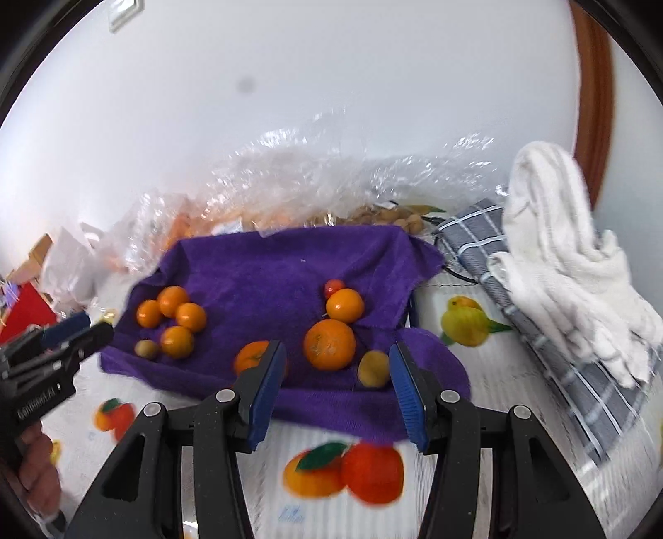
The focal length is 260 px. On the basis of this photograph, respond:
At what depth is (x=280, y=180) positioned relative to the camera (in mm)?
334

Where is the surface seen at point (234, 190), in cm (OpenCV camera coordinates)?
(-15.2, -13.6, 34.3)

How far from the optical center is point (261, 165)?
0.335 m

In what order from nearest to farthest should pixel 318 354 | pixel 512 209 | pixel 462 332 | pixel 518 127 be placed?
1. pixel 318 354
2. pixel 462 332
3. pixel 512 209
4. pixel 518 127

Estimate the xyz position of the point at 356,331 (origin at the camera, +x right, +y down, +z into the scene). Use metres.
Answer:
(0.018, 0.043, 0.221)

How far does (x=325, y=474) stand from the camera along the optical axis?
0.458 feet

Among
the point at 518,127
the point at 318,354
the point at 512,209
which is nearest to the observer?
the point at 318,354

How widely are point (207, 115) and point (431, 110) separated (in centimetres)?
34.5

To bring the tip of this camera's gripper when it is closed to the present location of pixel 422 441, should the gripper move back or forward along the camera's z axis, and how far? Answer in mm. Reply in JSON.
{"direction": "back", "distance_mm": 65}

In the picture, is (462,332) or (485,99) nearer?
(462,332)

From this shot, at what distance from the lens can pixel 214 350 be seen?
0.223 meters

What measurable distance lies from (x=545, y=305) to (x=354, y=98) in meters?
0.344

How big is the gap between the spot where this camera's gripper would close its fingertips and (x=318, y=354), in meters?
0.060

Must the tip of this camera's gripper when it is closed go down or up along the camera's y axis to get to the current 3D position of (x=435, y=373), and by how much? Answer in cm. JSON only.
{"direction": "down", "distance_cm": 2.3}

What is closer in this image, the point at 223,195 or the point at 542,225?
the point at 542,225

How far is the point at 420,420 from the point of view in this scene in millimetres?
69

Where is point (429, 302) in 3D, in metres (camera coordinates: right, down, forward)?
(0.093, 0.021, 0.245)

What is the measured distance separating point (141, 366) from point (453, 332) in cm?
29.5

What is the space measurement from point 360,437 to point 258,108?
16.38 inches

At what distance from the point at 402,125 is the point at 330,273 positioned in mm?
243

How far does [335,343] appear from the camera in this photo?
0.183 metres

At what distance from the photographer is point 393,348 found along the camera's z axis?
0.108 meters

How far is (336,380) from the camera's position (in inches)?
7.46

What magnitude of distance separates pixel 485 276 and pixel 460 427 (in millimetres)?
201

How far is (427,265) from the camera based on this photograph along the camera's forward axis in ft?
0.892

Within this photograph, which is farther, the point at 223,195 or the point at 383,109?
the point at 223,195

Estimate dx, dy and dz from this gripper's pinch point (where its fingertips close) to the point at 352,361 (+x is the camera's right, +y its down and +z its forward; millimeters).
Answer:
(12, 28, 69)
